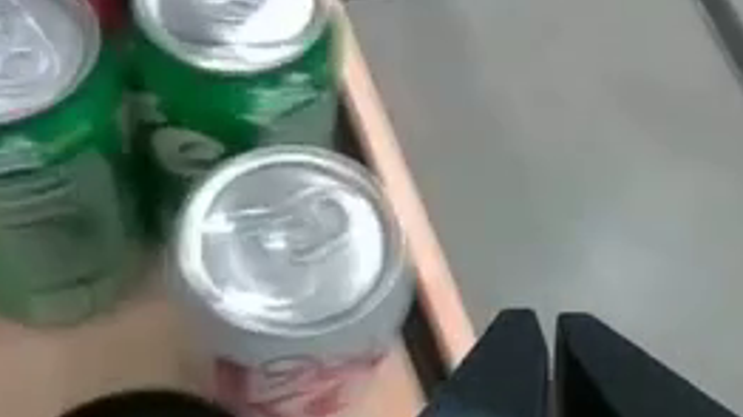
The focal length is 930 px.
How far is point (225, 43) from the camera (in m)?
0.26
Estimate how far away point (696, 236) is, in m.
1.64
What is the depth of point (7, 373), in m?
0.32
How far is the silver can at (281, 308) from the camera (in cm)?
22.8
